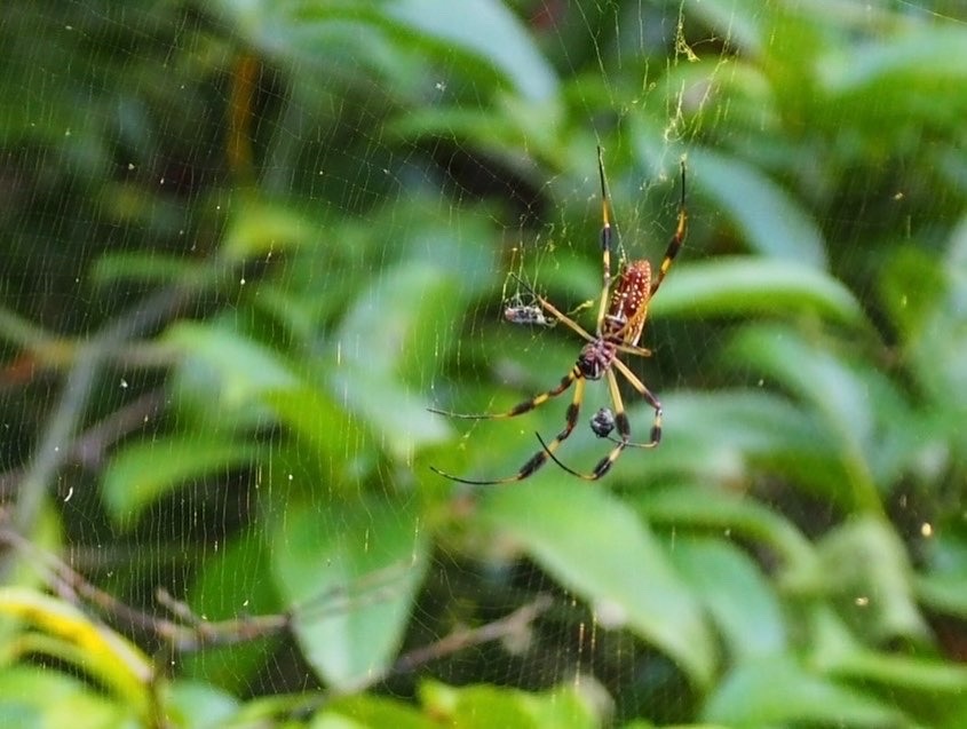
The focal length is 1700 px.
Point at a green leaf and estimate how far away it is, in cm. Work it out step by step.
Position in the image: (605, 562)
Opposite edges: (496, 489), (715, 658)
Apparent size = √((715 − 496)² + (658 − 489)²) = 277 px
Physical size ≈ 9.5 cm
Distance from the camera = focal length × physical size ÷ apparent size = 1700 × 9.5 ÷ 277 = 58.3 cm
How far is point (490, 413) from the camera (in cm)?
61.5
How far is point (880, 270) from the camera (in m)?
0.727
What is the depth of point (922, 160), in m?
0.724
